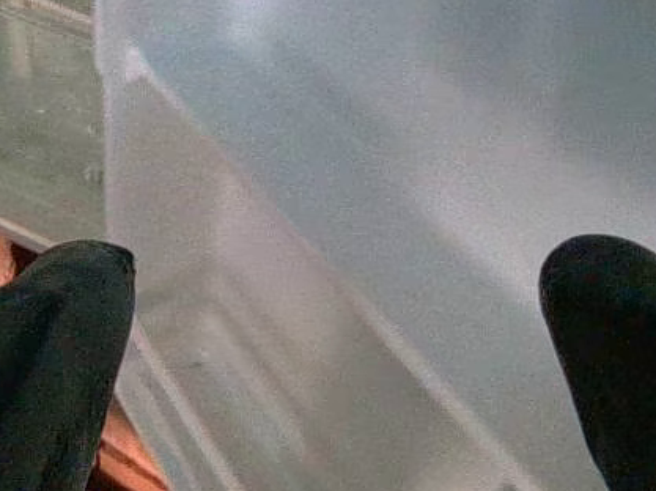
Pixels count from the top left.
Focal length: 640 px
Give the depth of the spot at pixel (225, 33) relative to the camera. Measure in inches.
13.3 in.
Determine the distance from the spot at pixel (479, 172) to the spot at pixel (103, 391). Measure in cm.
Approximately 19.4 cm.
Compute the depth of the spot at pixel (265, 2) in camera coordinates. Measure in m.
Maybe 0.321 m.
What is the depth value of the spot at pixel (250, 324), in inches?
Somewhere near 18.1 in.
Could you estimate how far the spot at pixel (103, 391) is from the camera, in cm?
Depth: 8.7 cm.
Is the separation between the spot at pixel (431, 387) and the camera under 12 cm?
no
